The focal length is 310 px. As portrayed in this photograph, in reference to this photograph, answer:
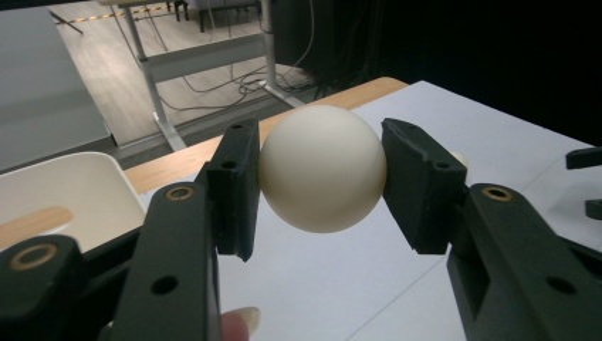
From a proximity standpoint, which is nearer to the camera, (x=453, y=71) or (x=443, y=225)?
(x=443, y=225)

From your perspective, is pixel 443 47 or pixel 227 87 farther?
pixel 227 87

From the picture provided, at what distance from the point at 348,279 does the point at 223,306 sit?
0.124 m

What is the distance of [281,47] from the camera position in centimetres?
206.3

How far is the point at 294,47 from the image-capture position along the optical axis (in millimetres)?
2015

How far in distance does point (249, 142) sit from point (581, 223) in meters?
0.447

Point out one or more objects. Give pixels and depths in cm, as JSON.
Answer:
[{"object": "ball", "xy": [323, 168], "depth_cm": 9.9}, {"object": "bin", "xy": [64, 188], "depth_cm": 23.8}]

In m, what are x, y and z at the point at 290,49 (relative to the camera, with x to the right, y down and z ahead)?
(-0.059, -0.804, 2.041)

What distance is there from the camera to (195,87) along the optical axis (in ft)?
7.452

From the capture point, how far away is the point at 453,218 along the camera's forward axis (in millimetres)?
81

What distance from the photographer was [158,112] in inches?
69.01

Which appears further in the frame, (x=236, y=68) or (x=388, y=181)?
(x=236, y=68)

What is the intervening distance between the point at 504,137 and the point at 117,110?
2176 mm

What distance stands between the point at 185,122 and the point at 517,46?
5.493 ft

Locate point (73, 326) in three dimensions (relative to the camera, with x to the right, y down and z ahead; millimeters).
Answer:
(-45, 31, 60)

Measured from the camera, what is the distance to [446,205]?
83 mm

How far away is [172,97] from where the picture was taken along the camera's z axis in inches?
84.42

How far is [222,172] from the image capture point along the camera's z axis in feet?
0.262
